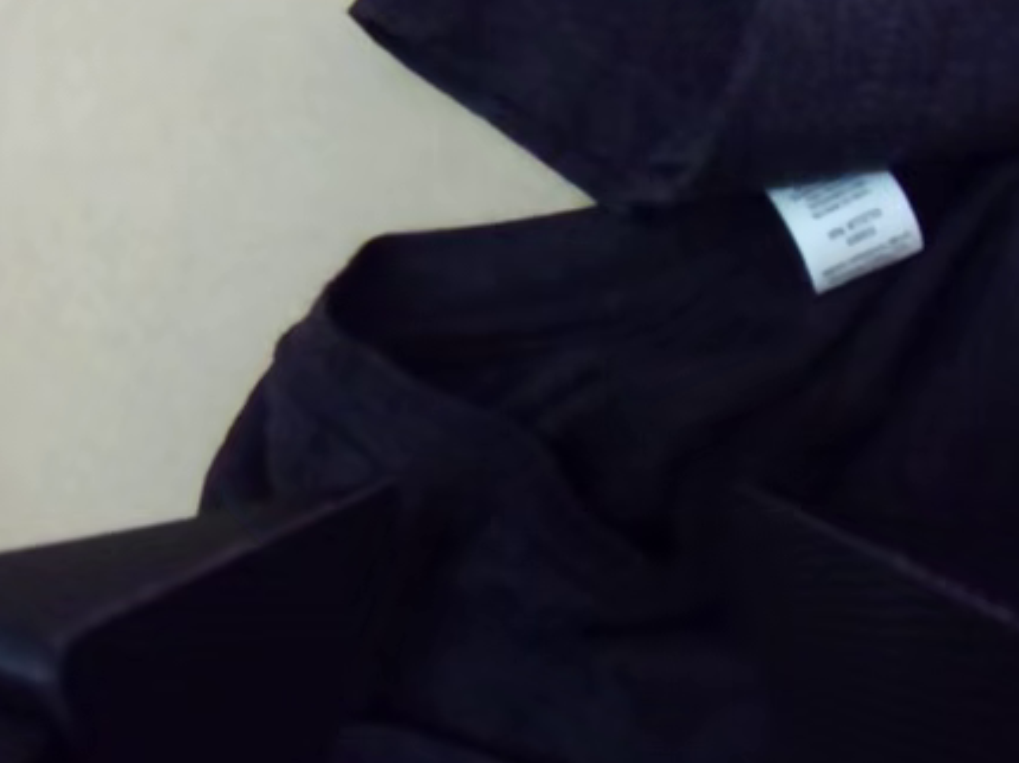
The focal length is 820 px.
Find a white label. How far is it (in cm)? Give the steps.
Pixel: (844, 228)
Endpoints: (831, 181), (870, 273)
Span in pixels = sqrt((870 - 831)^2 + (273 - 181)^2) = 100 px
True span: about 1.5 cm
Depth = focal length * true span / span in pixels = 820 * 1.5 / 100 = 12.3 cm
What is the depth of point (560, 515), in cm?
12.7
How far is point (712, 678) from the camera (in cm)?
12.8
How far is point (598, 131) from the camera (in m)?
0.130
